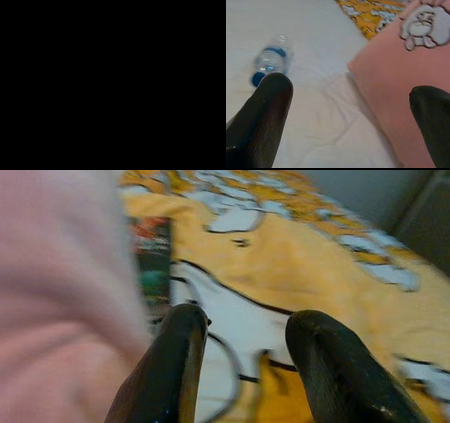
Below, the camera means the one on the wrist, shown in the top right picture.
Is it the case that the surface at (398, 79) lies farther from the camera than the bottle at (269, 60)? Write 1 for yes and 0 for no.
0
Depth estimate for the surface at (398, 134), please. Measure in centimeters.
29.1cm.
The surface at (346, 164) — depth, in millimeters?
Depth: 297mm.
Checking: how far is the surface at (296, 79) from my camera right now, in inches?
It's 16.7in away.
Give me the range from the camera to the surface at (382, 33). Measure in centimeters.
About 34.7cm from the camera.
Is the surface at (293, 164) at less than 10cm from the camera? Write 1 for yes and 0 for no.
0
